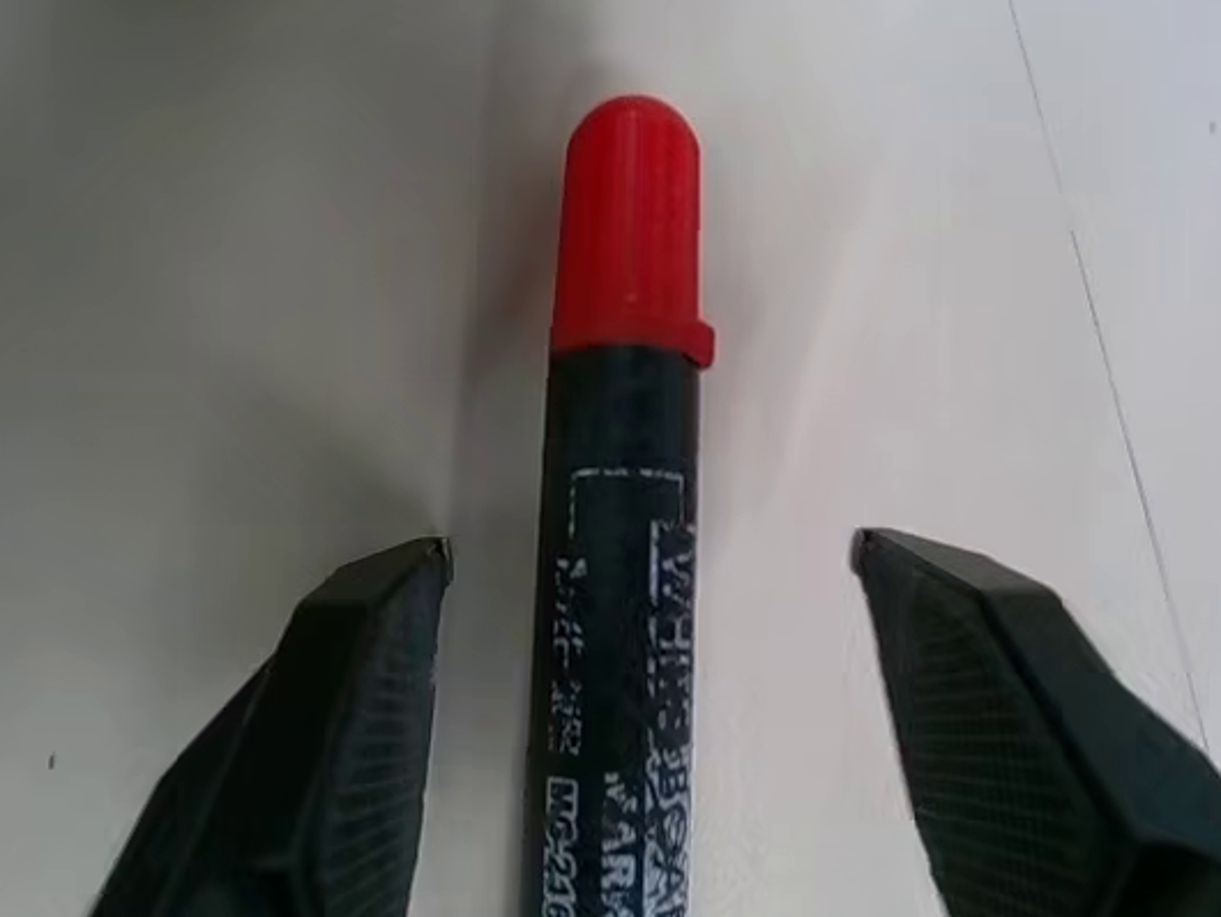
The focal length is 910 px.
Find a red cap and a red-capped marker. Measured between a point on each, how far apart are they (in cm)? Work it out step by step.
Red cap: at (632, 178), depth ≈ 10.6 cm
Red-capped marker: at (607, 846), depth ≈ 9.3 cm
Gap across the image ≈ 7.3 cm
Depth gap = 10.6 − 9.3 = 1.3 cm
Distance = √(gap across the image² + depth gap²) = √(7.3² + 1.3²) = 7.4 cm
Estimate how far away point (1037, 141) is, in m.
0.17
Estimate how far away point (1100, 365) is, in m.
0.17
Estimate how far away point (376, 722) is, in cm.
7.3
